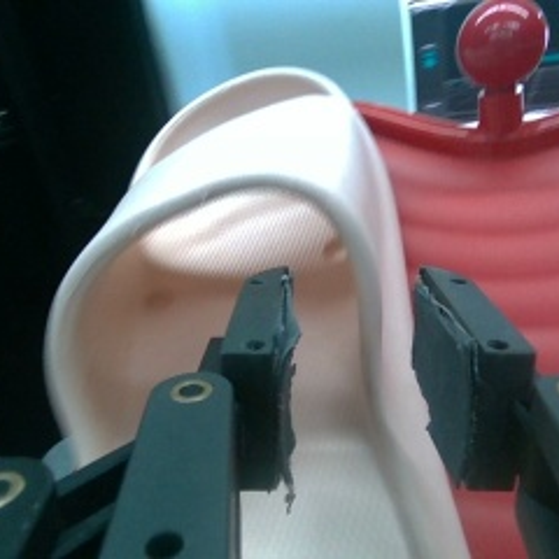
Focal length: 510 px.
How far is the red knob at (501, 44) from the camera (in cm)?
17.8
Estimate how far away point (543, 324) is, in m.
0.163
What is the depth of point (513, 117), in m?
0.193
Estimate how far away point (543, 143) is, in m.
0.193
